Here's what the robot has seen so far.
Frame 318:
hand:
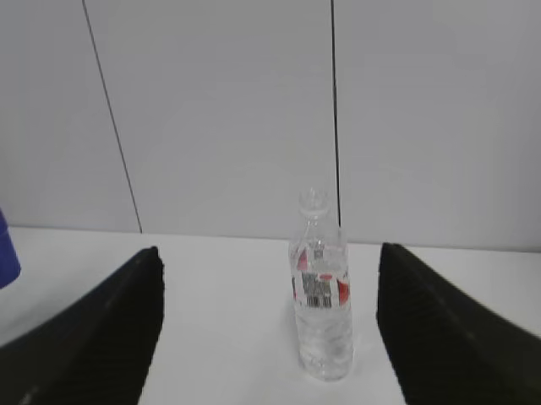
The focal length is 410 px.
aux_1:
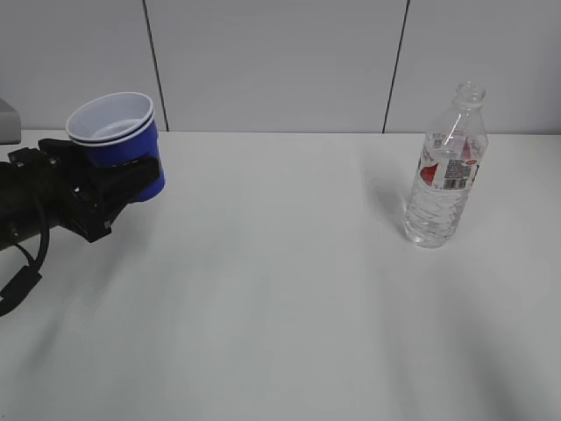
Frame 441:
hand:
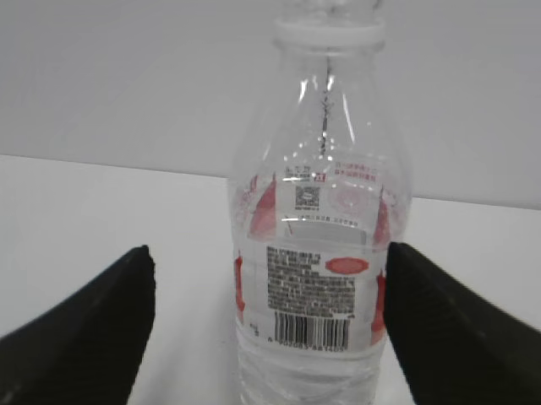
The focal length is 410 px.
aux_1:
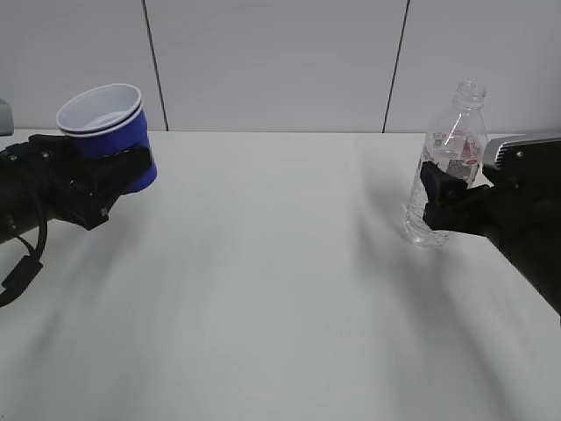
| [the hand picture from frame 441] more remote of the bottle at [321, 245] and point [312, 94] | Point [312, 94]. |
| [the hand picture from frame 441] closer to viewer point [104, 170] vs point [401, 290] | Point [401, 290]. |
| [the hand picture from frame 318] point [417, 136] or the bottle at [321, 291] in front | The bottle at [321, 291]. |
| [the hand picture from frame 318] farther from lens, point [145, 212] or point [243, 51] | Point [145, 212]. |
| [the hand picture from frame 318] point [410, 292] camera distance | 9.7 centimetres. |
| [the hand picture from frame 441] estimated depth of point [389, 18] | 35.1 centimetres. |
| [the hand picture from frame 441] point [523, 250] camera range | 35.2 centimetres. |
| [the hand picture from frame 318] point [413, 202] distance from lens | 61.2 centimetres. |
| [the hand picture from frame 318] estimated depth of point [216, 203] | 69.1 centimetres. |
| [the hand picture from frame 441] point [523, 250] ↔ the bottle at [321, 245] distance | 29.3 centimetres. |
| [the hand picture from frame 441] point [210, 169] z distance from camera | 46.8 centimetres. |
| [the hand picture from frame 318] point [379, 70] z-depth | 54.0 centimetres. |
